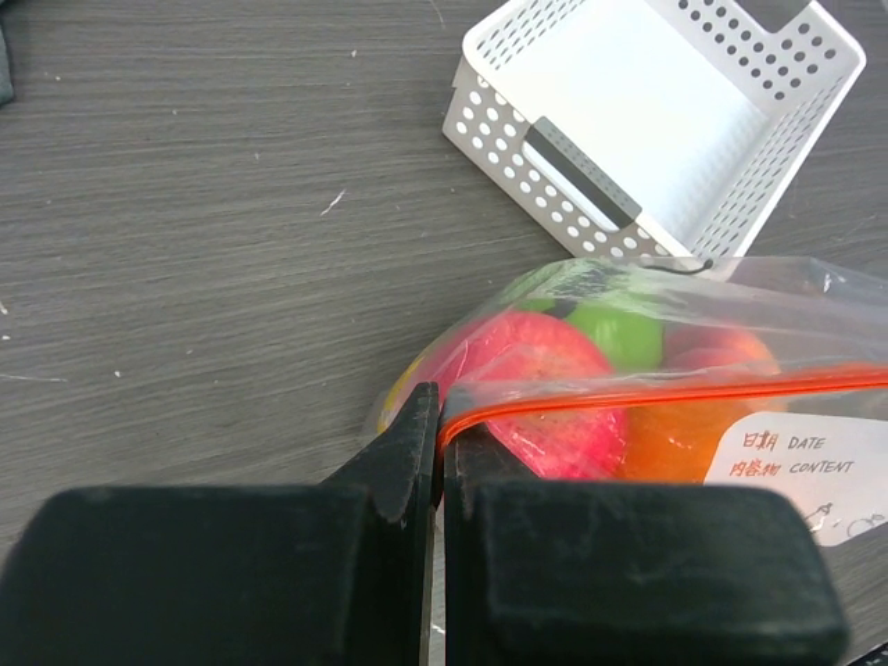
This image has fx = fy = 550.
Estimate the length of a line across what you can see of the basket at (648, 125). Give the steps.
Real span ≈ 26.7 cm
Edges: (444, 129), (823, 129)
Span in pixels = 823 - 444 = 379 px
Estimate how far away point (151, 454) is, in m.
0.278
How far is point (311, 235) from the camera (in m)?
0.338
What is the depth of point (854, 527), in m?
0.188
